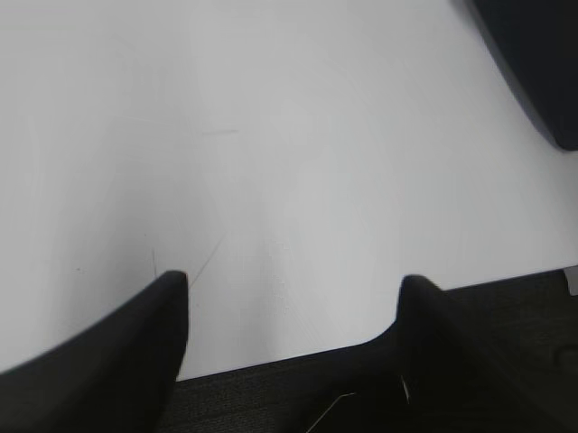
Left/right offset of the bag @ (533, 54) with respect to the end effector? Measure in millimeters. Just the number. Positive means right.
=> 211
how far in front of the tool tip is the bag @ (533, 54), along the approach
Measure in millimeters. Just the number.
=> 319
